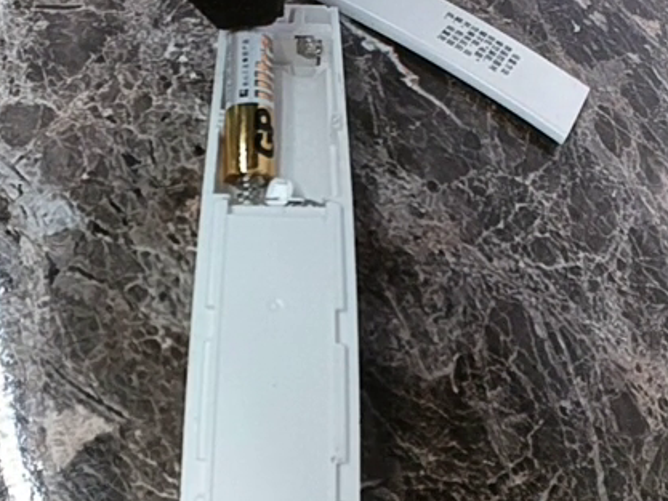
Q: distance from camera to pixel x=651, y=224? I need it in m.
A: Depth: 0.145 metres.
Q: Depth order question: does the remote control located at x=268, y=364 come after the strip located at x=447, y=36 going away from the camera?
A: no
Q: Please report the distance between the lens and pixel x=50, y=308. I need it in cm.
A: It's about 11.0 centimetres away.
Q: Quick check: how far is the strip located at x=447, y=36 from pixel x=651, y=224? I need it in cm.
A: It comes to 8.2 centimetres.
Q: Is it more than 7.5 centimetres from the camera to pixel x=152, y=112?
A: yes
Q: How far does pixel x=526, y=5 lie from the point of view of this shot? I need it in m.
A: Roughly 0.179 metres from the viewpoint.
